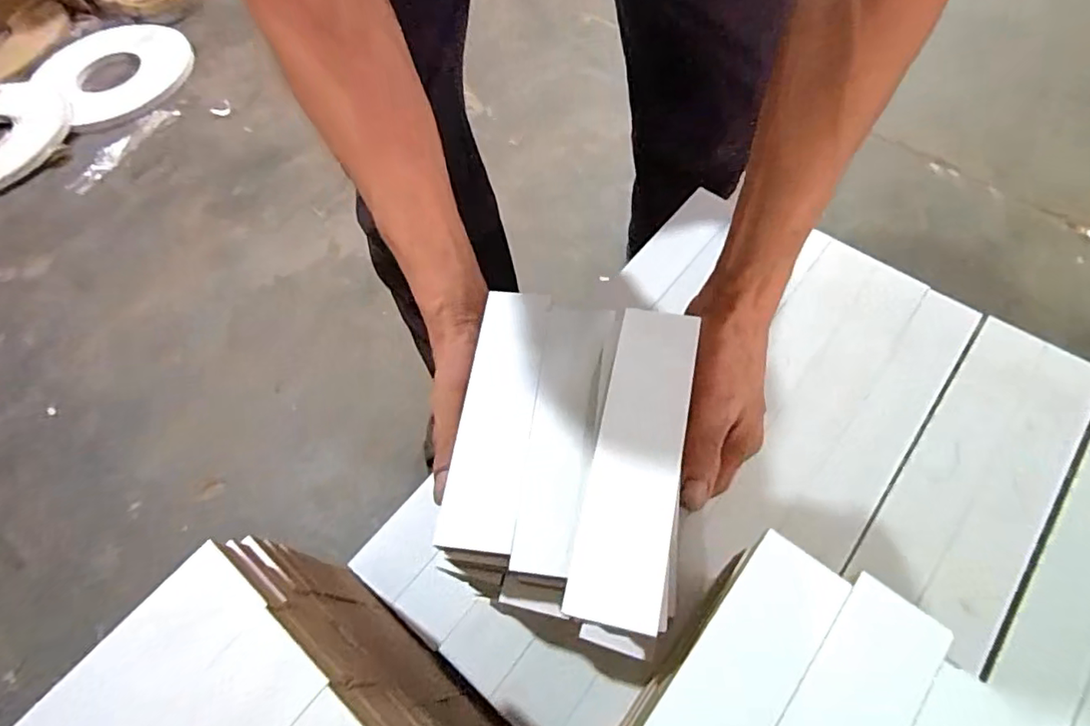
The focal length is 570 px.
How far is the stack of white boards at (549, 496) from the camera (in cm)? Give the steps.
Opposite edges: (628, 307), (591, 643)
Physical size ~ 18.0 cm
Size in pixels = sqrt((628 - 591)**2 + (643 - 307)**2) = 338 px
Distance from the camera = focal length * physical size / size in pixels = 570 * 18.0 / 338 = 30.4 cm
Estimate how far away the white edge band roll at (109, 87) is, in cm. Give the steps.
Opposite edges: (61, 97), (189, 42)
Physical size ~ 33.7 cm
Size in pixels = sqrt((189 - 61)**2 + (97 - 42)**2) = 139 px
Distance from the camera = focal length * physical size / size in pixels = 570 * 33.7 / 139 = 138.2 cm
